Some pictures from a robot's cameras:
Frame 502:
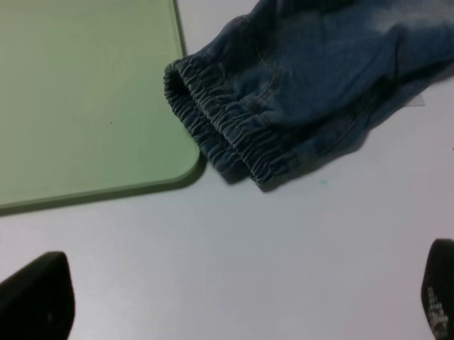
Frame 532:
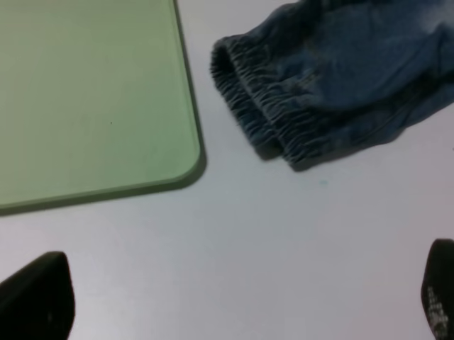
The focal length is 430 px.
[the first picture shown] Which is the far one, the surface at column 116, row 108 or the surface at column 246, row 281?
surface at column 116, row 108

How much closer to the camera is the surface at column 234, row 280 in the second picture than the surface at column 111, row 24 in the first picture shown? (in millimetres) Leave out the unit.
70

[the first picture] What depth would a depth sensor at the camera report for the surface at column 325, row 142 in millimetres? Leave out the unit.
301

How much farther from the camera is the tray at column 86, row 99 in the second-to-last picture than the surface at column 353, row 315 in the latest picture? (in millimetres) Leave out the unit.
58

